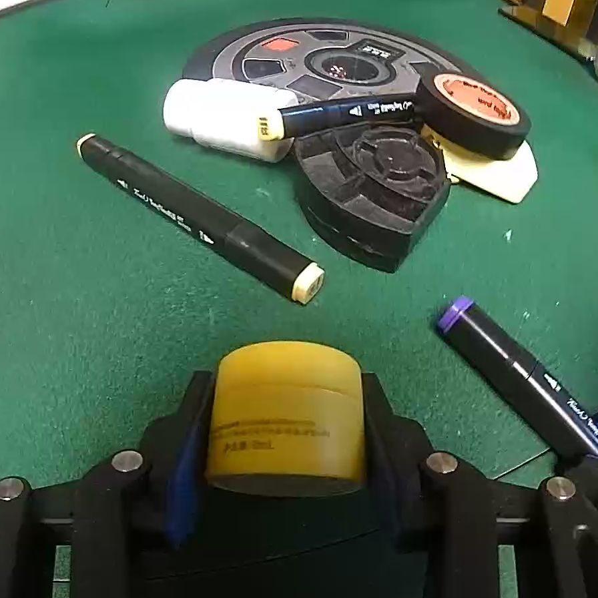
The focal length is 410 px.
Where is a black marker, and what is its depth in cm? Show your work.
Position in the image: (205, 220)
Opposite edges: (187, 232), (209, 198)
Size in the image = sqrt((209 - 187)^2 + (232 - 198)^2) = 40 px
True size: about 1.6 cm
Depth = focal length * true size / size in the image = 410 * 1.6 / 40 = 16.4 cm
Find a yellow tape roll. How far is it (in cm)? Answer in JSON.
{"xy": [287, 410], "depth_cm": 8.6}
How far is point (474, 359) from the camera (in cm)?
12.9
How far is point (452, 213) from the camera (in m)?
0.180
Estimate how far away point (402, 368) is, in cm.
13.4
